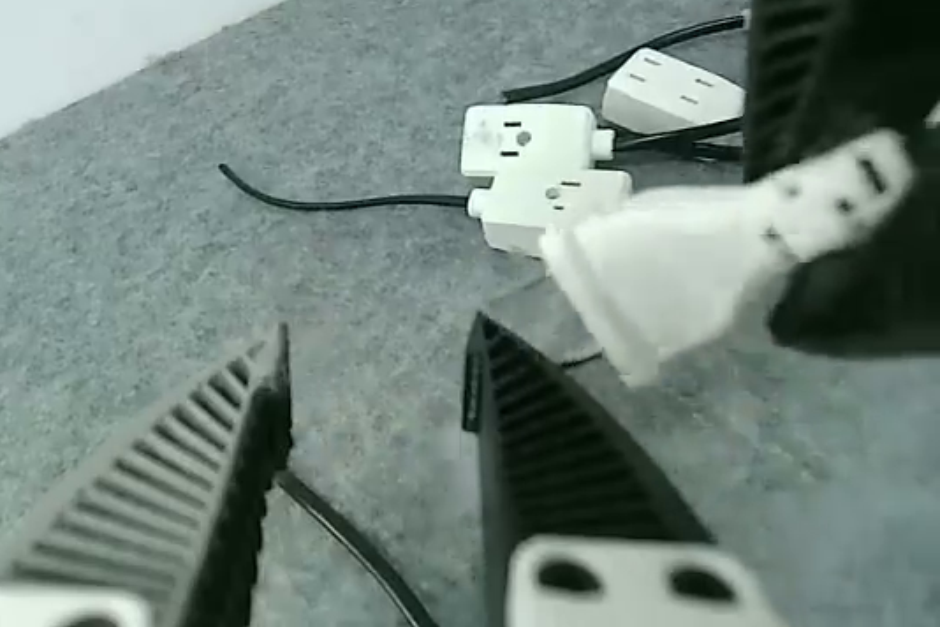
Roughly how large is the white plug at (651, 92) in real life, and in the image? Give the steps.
True span ≈ 4.4 cm
Opposite edges: (611, 79), (728, 118)
Span in the image = sqrt((728 - 611)^2 + (118 - 79)^2) = 123 px
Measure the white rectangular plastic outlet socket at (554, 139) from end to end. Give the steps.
True span ≈ 5.4 cm
Opposite edges: (464, 143), (610, 138)
Span in the image = sqrt((610 - 464)^2 + (143 - 138)^2) = 146 px
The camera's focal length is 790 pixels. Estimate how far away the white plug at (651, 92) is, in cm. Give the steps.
Distance from the camera = focal length * true span / span in the image = 790 * 4.4 / 123 = 28.3 cm
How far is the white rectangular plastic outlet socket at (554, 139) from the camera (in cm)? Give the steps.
Distance from the camera = focal length * true span / span in the image = 790 * 5.4 / 146 = 29.2 cm
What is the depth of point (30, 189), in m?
0.391
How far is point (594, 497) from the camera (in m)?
0.087
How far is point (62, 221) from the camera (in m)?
0.366
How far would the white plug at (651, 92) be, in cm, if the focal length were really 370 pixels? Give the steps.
Distance from the camera = focal length * true span / span in the image = 370 * 4.4 / 123 = 13.2 cm
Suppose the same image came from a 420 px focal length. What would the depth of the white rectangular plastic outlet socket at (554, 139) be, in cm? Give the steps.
Distance from the camera = focal length * true span / span in the image = 420 * 5.4 / 146 = 15.5 cm
